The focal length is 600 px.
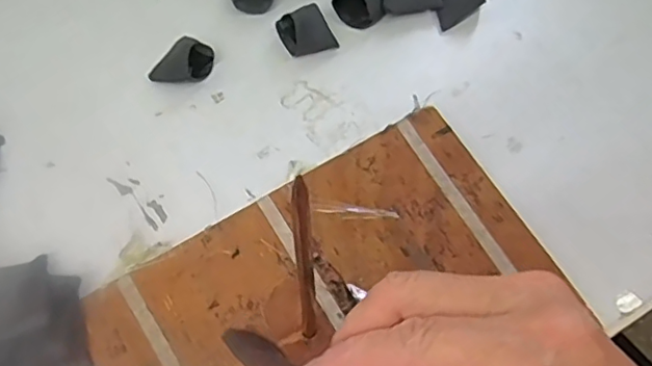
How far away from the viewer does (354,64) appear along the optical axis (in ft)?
1.47

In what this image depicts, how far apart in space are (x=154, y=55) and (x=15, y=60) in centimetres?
10.7

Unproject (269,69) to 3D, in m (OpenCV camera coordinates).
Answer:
(-0.042, -0.084, 0.444)

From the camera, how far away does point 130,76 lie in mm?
436

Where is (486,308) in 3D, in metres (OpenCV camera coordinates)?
(0.046, 0.036, 0.179)

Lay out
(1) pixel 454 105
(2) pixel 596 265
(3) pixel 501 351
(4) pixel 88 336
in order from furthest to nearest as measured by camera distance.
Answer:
(1) pixel 454 105 > (2) pixel 596 265 > (4) pixel 88 336 > (3) pixel 501 351

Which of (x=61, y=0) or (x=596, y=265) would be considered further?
(x=61, y=0)

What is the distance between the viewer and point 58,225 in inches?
15.37

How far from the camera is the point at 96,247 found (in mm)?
385

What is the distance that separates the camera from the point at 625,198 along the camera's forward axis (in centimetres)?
42.2

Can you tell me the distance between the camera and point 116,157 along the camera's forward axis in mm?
413

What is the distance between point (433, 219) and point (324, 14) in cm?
17.7

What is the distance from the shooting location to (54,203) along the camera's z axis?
398 mm

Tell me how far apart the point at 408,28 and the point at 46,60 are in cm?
27.4

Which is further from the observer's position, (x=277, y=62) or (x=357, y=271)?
(x=277, y=62)

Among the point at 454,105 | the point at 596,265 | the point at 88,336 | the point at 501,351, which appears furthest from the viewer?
the point at 454,105

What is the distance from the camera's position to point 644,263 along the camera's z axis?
0.40m

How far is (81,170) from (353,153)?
188 millimetres

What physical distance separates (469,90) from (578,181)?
9.7 centimetres

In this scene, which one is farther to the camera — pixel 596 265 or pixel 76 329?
pixel 596 265

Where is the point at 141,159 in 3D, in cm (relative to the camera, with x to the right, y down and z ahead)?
(-12.9, -1.6, 41.3)

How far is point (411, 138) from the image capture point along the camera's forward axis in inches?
16.29

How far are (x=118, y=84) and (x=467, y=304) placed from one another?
33.6 cm
